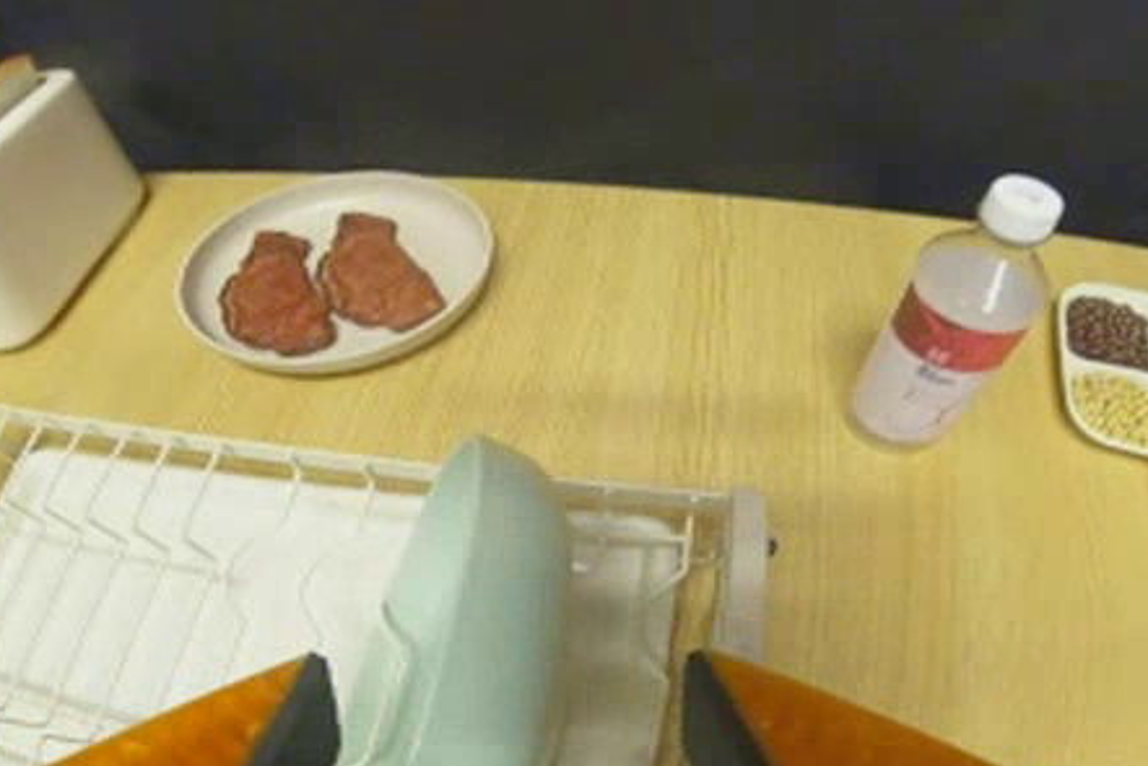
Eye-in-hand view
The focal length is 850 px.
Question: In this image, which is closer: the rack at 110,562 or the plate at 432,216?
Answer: The rack

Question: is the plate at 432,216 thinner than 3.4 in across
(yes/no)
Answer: No

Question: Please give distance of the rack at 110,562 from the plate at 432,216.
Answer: About 30.1 cm

